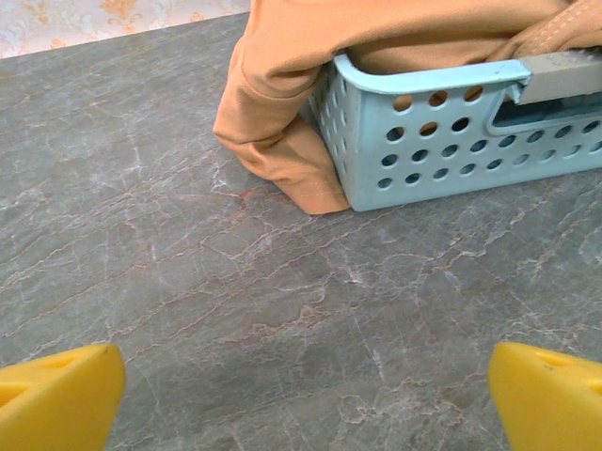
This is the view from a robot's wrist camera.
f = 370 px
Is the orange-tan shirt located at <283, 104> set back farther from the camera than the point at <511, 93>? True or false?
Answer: true
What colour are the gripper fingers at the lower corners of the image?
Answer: Bright yellow
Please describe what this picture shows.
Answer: A perforated plastic basket holding a garment, with one part draped over its side, rests on a grey marble-patterned surface, and two yellow gripper fingers are visible at the lower edges.
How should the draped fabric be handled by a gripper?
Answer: Pinch a fold of the fabric gently and lift it slowly so that it does not snag on the basket.
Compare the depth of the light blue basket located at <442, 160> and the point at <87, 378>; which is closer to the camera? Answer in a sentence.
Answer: For the light blue basket located at <442, 160> versus the point at <87, 378>, closer to the camera is the point at <87, 378>.
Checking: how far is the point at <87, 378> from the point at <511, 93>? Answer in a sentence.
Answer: The Euclidean distance from the point at <87, 378> to the point at <511, 93> measures 16.4 centimeters.
